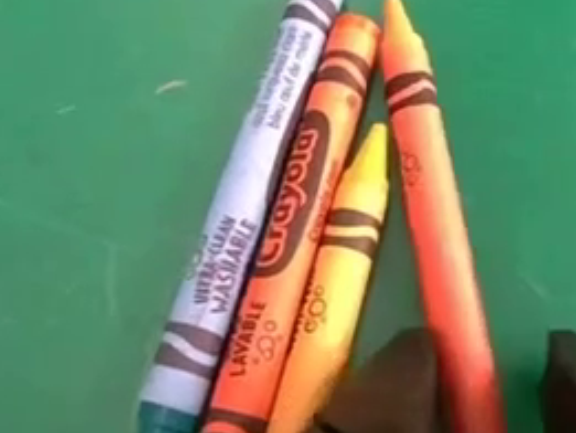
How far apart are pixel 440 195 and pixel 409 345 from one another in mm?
28

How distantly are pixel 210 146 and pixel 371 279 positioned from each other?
0.114ft

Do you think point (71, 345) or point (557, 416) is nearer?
point (557, 416)

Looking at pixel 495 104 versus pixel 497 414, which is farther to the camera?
pixel 495 104

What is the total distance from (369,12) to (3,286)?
76 millimetres

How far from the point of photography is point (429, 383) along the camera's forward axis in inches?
3.47

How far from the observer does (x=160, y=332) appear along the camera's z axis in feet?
0.369

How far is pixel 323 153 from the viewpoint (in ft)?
0.374

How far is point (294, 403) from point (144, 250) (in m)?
0.035

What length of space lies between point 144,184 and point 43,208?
1.5 centimetres

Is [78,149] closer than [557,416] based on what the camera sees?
No

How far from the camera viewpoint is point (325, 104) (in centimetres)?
11.7

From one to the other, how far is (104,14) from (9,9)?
16 mm

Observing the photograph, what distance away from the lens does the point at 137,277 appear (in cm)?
11.6

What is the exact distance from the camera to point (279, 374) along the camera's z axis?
0.102 meters

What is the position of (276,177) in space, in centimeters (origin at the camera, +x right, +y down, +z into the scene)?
(-0.1, -0.6, 11.5)

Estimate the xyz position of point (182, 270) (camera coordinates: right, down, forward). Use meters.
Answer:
(-0.016, 0.008, 0.116)

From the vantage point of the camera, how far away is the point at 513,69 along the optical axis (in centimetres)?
12.7

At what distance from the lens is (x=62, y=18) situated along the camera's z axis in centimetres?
13.5

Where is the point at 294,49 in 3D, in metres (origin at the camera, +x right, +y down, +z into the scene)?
(0.002, -0.027, 0.121)

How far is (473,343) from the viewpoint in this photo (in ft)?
0.342
